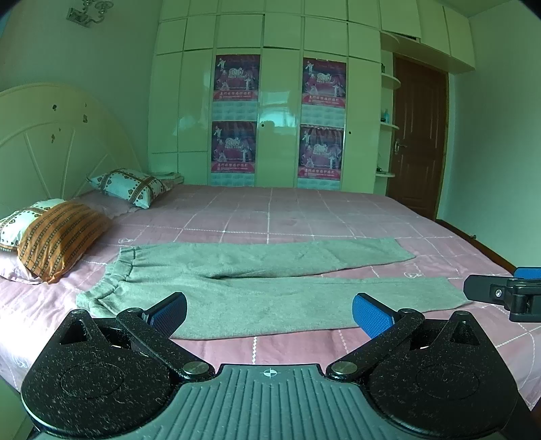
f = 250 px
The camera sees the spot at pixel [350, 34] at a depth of 165 centimeters.
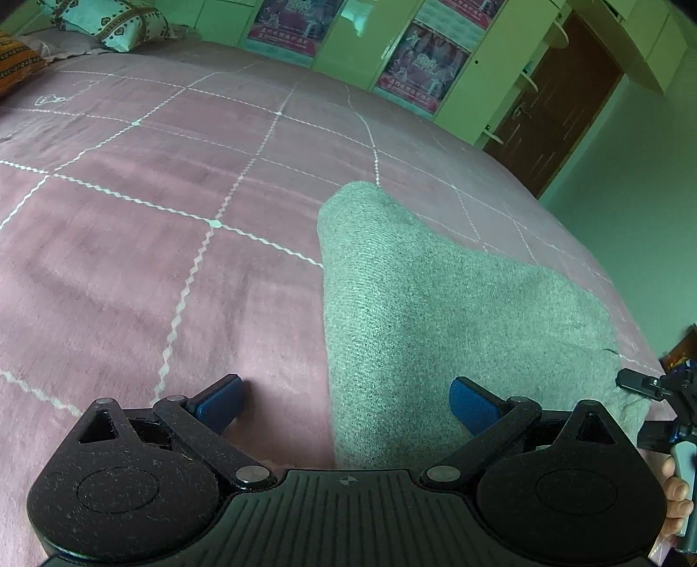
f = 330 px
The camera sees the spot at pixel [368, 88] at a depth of 150 centimeters.
